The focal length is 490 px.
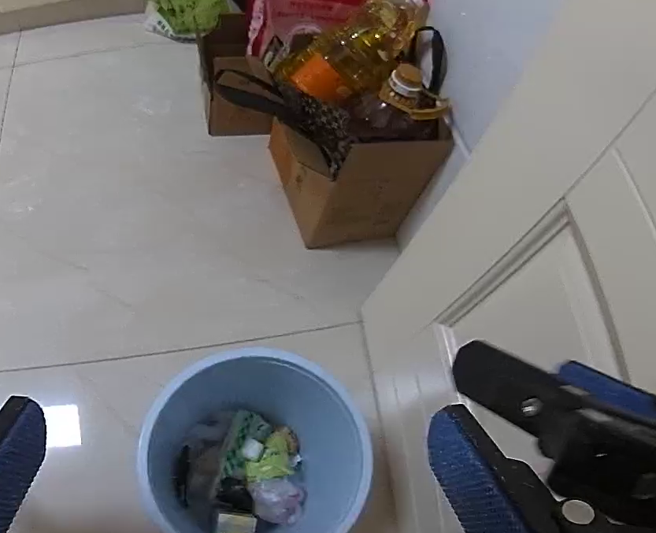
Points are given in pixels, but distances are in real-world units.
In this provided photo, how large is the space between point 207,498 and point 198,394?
18.6cm

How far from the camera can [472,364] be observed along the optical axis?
0.163 meters

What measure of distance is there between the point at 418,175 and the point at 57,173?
70.5 centimetres

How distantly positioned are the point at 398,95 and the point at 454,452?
683 mm

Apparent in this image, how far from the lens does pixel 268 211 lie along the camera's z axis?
3.242 feet

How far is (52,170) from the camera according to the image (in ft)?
3.012

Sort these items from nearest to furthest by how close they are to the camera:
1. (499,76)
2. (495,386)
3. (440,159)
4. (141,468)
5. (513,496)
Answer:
(513,496) < (495,386) < (141,468) < (499,76) < (440,159)

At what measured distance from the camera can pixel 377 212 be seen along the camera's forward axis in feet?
2.939

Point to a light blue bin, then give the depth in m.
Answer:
(166, 429), 0.553 m

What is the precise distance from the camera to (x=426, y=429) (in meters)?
0.679

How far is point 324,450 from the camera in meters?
0.628

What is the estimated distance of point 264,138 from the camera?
1069 millimetres

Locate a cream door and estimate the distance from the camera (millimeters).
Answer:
(627,224), 324 millimeters

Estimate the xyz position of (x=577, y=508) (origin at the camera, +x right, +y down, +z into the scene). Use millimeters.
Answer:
(48, 43, 77)

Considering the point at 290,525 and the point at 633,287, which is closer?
the point at 633,287

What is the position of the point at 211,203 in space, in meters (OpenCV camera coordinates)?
(-0.225, -0.123, 0.966)

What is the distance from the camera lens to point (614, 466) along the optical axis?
109mm

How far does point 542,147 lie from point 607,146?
0.080 meters

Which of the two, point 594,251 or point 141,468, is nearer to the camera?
point 594,251
